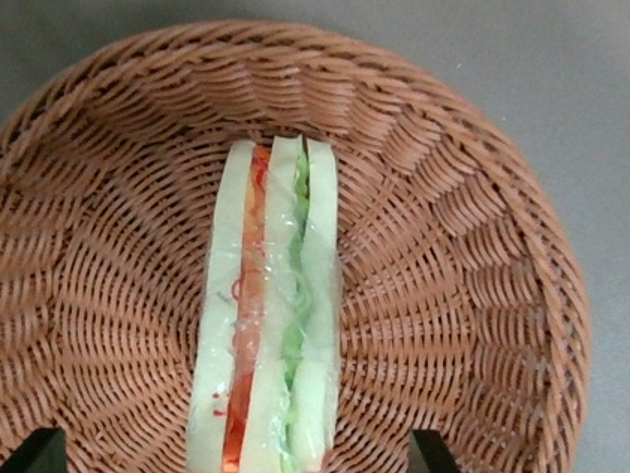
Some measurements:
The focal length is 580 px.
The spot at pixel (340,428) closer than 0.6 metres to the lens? Yep
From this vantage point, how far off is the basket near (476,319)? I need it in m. It's 0.284 metres away.
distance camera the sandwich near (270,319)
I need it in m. Maybe 0.203 metres.
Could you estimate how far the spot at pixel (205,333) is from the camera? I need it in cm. The spot at pixel (205,333) sits about 20.2 centimetres away.
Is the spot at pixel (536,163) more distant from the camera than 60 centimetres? Nope
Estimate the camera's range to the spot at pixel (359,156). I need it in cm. The spot at pixel (359,156) sits about 27.9 centimetres away.
